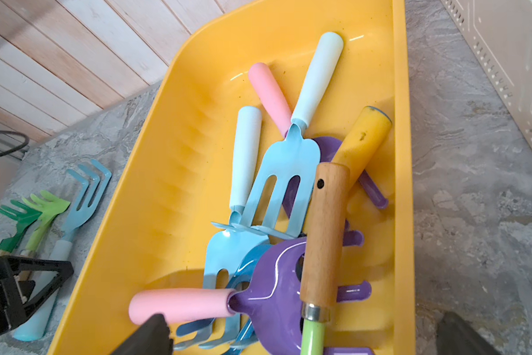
the handle located at (x=330, y=47) side relative to gripper (left/right)	right
TCP vertical move in camera frame for the handle located at (x=330, y=47)	up
forward gripper travel left to the handle located at (x=330, y=47) (m)	0.239
